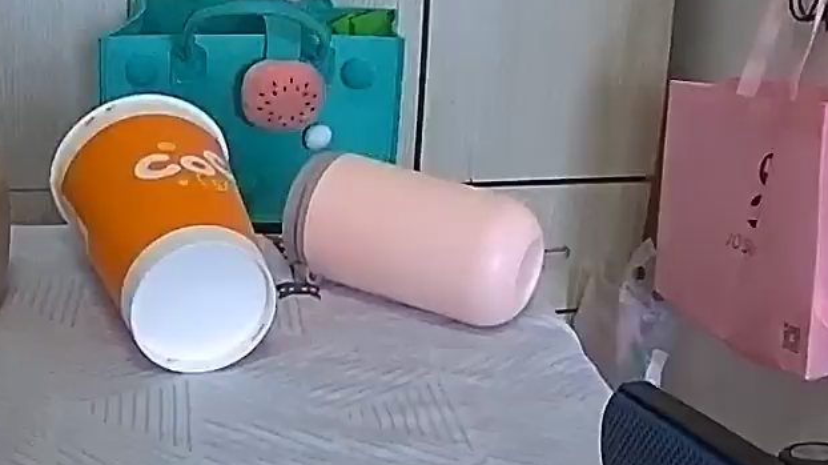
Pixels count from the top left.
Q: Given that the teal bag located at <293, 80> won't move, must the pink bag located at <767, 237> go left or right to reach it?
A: left
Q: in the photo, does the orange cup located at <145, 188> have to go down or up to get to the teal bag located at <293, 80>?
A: up
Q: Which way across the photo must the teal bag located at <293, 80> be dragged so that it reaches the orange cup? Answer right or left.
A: left
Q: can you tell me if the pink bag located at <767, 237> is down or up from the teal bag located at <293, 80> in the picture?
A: down
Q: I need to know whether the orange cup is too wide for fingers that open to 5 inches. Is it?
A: nope
